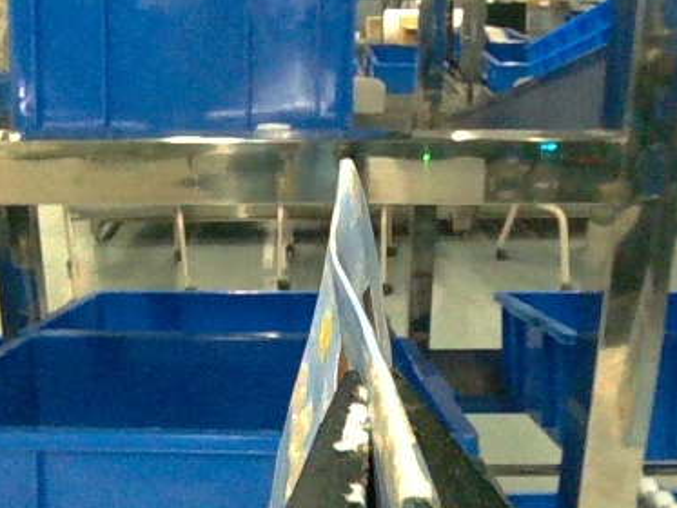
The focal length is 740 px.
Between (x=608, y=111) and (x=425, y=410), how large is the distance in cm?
37.9

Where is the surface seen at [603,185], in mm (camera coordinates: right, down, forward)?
(149, -39, 419)

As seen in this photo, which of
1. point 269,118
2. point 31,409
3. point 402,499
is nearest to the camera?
point 402,499

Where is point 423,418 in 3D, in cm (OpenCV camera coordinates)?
(1.0, 1.9, 8.7)

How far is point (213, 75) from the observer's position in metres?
0.684

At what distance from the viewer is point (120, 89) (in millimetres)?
681

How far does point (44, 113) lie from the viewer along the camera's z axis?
68.2 cm

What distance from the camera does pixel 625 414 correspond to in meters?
0.464

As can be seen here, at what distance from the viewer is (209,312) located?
1.183m

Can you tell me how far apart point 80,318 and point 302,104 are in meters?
0.578

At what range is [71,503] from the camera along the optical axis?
0.553 metres

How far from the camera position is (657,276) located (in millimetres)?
435

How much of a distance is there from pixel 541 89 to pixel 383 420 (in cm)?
58.0

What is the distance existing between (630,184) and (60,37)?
20.50 inches

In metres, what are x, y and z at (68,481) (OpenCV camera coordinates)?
(-0.206, 0.174, 0.550)

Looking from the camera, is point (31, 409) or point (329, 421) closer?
point (329, 421)

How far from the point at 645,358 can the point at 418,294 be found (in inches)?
29.61

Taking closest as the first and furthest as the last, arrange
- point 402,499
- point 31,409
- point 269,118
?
point 402,499 < point 269,118 < point 31,409

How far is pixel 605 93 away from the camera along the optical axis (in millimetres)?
426

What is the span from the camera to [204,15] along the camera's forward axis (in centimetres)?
67.3

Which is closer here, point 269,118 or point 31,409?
point 269,118

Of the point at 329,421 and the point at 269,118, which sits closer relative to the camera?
the point at 329,421

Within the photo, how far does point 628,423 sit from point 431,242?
722mm
